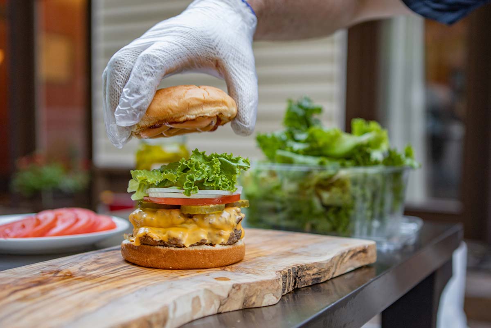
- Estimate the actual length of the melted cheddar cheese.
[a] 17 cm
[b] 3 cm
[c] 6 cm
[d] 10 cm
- d
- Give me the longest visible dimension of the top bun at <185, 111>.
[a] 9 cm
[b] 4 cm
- a
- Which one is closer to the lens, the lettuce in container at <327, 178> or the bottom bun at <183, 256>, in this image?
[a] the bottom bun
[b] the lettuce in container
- a
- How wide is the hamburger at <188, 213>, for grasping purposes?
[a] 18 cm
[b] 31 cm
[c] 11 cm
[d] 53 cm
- c
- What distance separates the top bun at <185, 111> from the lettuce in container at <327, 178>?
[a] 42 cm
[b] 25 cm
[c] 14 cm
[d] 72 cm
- b
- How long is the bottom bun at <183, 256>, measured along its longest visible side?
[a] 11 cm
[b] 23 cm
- a
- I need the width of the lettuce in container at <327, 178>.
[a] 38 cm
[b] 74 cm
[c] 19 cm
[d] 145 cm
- c
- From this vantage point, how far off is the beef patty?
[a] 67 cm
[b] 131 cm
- a
